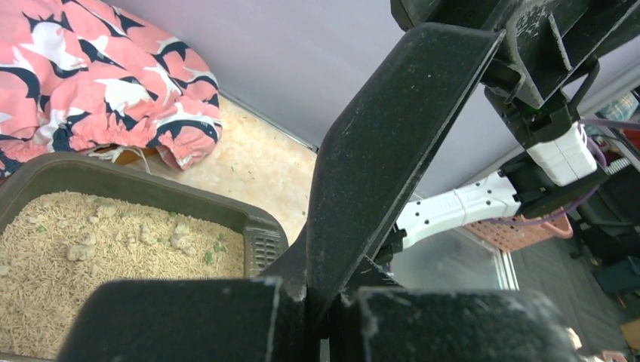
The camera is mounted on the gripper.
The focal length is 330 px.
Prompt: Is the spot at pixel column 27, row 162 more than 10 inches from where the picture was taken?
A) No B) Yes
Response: B

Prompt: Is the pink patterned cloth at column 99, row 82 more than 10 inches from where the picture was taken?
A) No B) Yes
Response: B

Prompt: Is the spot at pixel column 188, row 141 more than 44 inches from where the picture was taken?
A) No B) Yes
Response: A

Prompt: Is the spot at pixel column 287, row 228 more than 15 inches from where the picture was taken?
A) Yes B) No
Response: A

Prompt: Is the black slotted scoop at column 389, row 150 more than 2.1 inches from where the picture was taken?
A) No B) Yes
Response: B

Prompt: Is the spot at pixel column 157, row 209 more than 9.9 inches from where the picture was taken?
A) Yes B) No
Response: A

